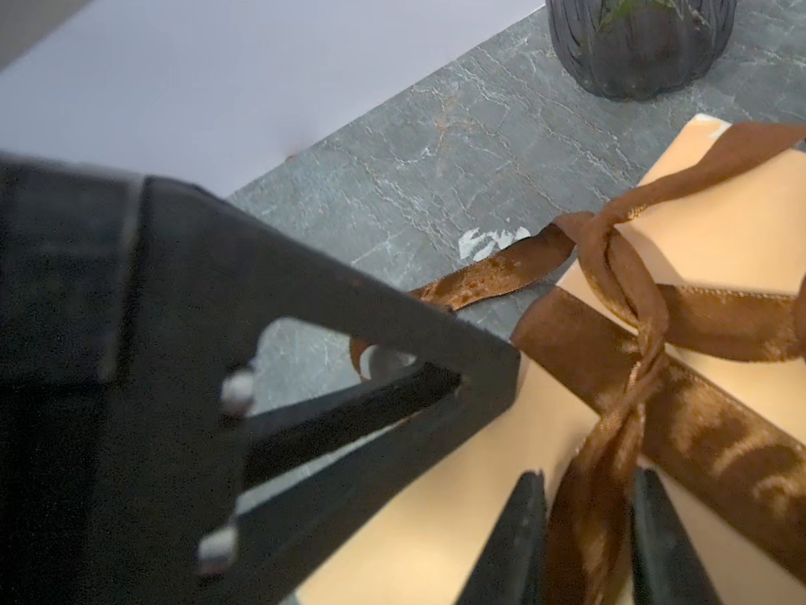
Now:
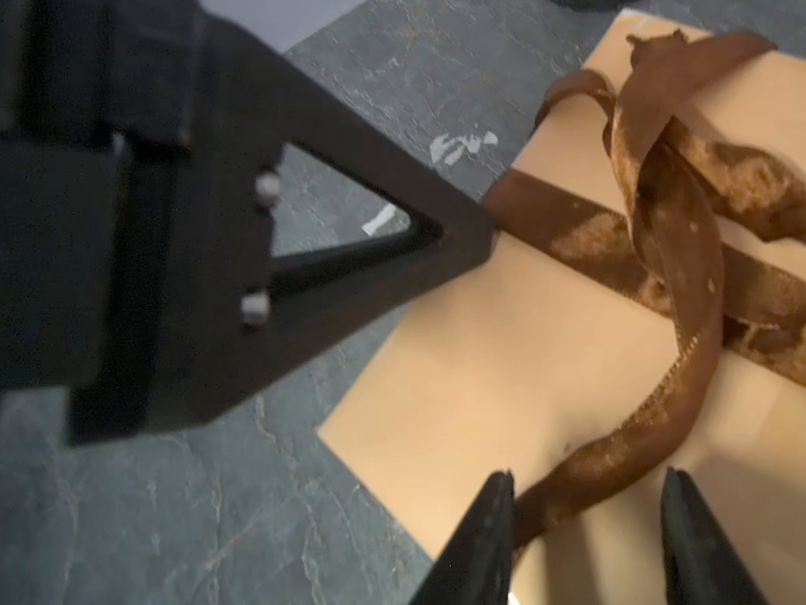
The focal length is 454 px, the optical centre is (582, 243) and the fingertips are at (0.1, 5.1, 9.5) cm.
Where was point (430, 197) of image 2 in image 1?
[445, 346]
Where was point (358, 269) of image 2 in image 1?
[360, 435]
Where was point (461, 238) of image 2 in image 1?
[481, 385]
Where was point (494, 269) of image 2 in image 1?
[520, 411]
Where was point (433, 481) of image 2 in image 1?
out of view
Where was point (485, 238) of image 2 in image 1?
[511, 377]
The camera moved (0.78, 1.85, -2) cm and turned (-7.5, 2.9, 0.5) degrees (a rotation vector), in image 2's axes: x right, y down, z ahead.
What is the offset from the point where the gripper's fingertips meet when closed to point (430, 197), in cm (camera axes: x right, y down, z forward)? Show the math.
Match in image 1: (445, 346)
Lens distortion: small, but non-square pixels can throw off triangulation
Depth ≈ 11.3 cm
Right of the camera = (x - centre x) · depth / focal length = (430 - 582) · 11.3 / 454 = -3.8 cm
Down from the camera = (y - centre y) · depth / focal length = (197 - 243) · 11.3 / 454 = -1.1 cm
From the fingertips = (right, down, depth) - fingertips = (-3.8, -1.1, 11.3) - (0.1, 5.1, 9.5) = (-3.9, -6.2, 1.8) cm
Between the fingers? no
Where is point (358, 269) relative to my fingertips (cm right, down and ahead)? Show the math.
Match in image 1: (360, 435)
Lens distortion: small
Without the rotation = (360, 435) rotated by (7.5, -2.9, -0.5) degrees = (343, 374)
Shift in y = 374 - 269 = 105 px
Pixels from centre = 374 - 243 = 131 px
Depth = (focal length · move down - pixels from centre · move ahead) / shift = (454 · 1.85 - 131 · (-2)) / 105 = (839.9 - (-262)) / 105 = 1101.9 / 105 = 10.5 cm
Right of the camera = (x - centre x) · depth / focal length = (358 - 582) · 10.5 / 454 = -5.2 cm
Down from the camera = (y - centre y) · depth / focal length = (269 - 243) · 10.5 / 454 = 0.6 cm
From the fingertips = (right, down, depth) - fingertips = (-5.2, 0.6, 10.5) - (0.1, 5.1, 9.5) = (-5.3, -4.5, 1.0) cm
Between the fingers? no
